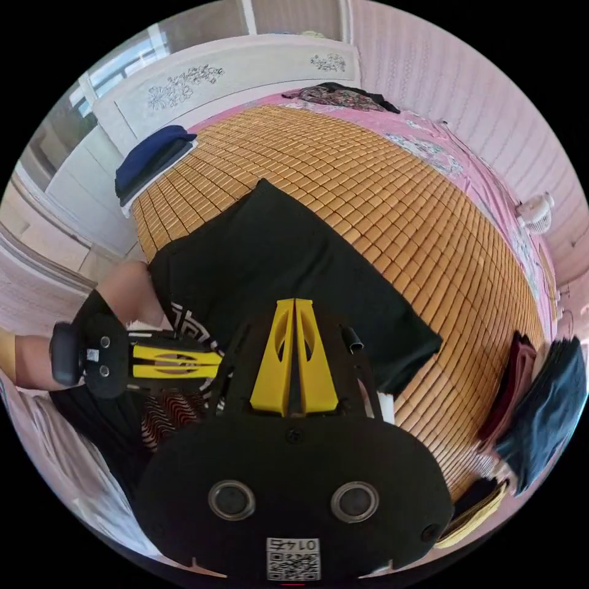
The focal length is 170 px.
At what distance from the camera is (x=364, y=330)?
227mm

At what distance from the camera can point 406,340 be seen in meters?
0.215

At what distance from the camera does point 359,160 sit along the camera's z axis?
0.340 m

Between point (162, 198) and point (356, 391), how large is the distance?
573 millimetres

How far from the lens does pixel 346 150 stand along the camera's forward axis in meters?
0.352

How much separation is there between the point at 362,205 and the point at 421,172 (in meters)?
0.301

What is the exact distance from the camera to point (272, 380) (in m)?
0.066

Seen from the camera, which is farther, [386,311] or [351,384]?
[386,311]

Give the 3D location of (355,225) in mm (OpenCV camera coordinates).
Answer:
(112, -137, 286)

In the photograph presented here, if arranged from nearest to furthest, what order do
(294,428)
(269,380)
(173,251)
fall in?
(294,428)
(269,380)
(173,251)

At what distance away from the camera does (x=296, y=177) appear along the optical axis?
322 mm

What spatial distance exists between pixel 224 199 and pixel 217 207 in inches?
0.91

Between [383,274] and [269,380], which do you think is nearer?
[269,380]

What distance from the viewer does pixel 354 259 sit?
0.849ft

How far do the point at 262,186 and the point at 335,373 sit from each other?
365 mm

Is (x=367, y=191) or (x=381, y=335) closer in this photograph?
(x=381, y=335)

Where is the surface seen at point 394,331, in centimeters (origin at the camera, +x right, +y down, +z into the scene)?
(14.4, 4.5, 22.2)

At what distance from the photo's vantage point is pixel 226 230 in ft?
0.939

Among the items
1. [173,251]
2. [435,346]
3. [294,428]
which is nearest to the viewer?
[294,428]

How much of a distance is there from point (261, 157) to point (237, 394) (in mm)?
511

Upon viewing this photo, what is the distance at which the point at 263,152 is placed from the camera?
1.186ft

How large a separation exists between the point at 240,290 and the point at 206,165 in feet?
1.369

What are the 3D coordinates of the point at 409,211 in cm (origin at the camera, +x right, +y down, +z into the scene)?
(24.9, -19.3, 29.4)
